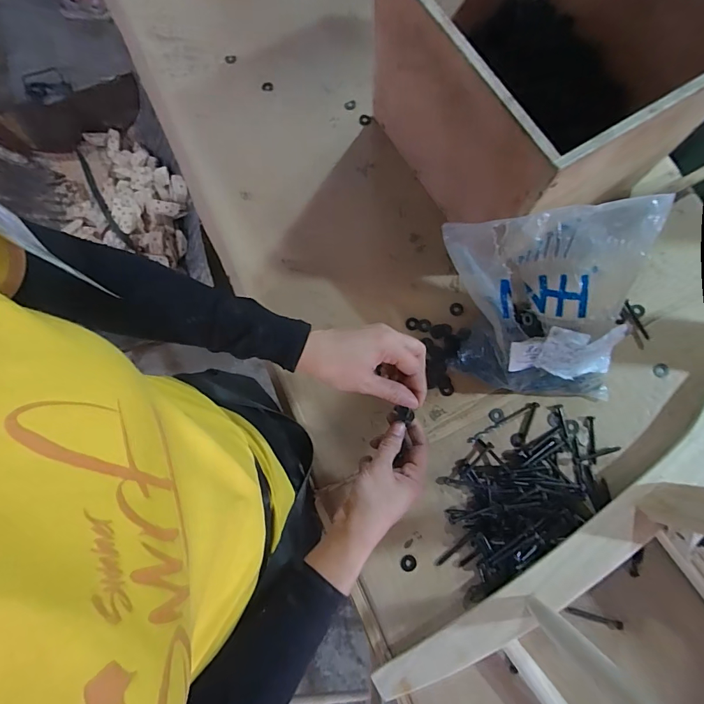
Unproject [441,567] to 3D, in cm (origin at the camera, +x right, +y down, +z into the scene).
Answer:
(11.3, 27.3, 51.3)

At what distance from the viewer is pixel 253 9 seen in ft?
2.323

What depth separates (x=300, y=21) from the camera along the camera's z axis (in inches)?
27.75

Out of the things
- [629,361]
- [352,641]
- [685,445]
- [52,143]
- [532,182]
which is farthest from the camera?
[52,143]

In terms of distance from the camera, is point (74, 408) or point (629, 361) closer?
point (74, 408)

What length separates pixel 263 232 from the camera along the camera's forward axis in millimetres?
632

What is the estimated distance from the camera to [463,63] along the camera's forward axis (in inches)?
15.67

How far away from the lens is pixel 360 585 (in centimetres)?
52.1

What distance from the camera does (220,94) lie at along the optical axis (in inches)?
26.57

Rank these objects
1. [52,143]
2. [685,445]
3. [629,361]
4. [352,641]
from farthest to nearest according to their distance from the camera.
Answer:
[52,143] → [352,641] → [629,361] → [685,445]

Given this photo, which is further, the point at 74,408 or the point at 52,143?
the point at 52,143

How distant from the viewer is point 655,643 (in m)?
0.491

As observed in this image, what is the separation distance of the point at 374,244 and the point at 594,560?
492mm

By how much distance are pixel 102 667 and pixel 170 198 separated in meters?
1.478

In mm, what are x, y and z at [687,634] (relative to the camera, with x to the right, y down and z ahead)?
(410, 346, 496)

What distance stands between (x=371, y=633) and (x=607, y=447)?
38.5cm

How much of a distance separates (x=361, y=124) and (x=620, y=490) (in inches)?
25.40

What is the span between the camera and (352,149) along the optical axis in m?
0.635

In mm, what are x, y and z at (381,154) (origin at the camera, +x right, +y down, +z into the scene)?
(45, -309, 634)

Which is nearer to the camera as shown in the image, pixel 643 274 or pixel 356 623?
pixel 643 274

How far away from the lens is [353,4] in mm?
680

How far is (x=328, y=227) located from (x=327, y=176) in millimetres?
87

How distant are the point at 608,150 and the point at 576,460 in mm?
369
